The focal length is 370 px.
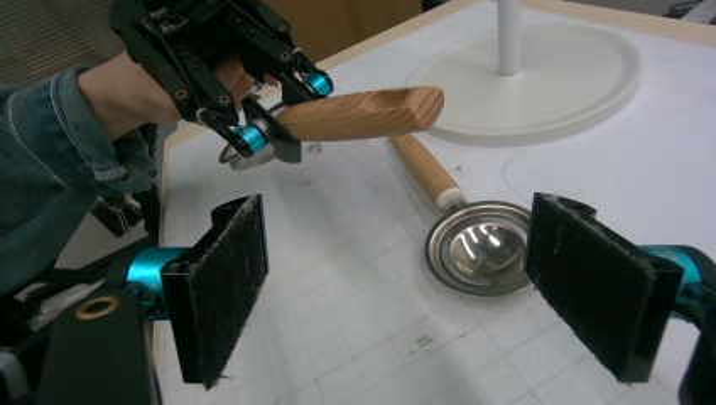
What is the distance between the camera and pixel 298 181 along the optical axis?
1.145 feet

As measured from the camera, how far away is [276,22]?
21.8cm

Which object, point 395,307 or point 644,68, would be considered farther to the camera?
point 644,68

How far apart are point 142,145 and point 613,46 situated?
441 millimetres

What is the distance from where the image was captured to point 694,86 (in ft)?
0.93

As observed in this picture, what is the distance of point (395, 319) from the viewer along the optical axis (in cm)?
21.8

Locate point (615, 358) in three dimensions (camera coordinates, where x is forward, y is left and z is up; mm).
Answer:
(70, -49, -30)

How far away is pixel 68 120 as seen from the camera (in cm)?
27.5

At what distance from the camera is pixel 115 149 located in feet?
1.04

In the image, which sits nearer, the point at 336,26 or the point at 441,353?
the point at 441,353

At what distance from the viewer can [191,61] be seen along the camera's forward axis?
0.20m

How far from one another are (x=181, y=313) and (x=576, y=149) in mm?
291

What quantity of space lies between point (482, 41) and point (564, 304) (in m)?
0.41

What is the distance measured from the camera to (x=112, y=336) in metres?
0.05

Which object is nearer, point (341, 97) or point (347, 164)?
point (341, 97)

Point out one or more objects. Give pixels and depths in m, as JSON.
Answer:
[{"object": "ladle bowl", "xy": [478, 245], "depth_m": 0.225}]

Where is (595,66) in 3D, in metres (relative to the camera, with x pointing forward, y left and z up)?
(0.320, -0.208, 0.119)

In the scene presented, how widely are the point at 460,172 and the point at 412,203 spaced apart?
0.05 m
